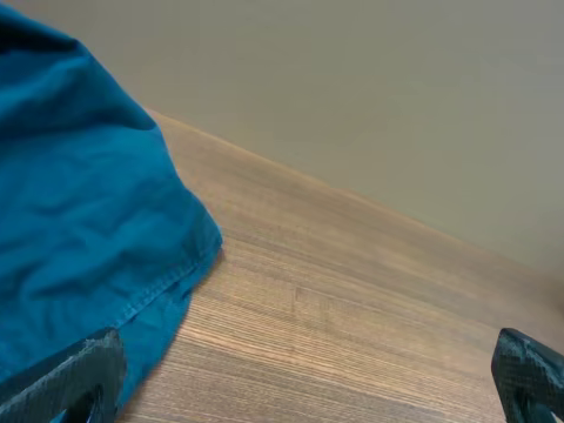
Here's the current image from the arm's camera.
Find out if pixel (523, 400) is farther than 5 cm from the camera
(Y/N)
Y.
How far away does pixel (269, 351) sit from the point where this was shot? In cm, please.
31.0
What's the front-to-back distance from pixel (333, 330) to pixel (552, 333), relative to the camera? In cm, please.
17.8
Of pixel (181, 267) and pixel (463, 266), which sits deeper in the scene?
pixel (463, 266)
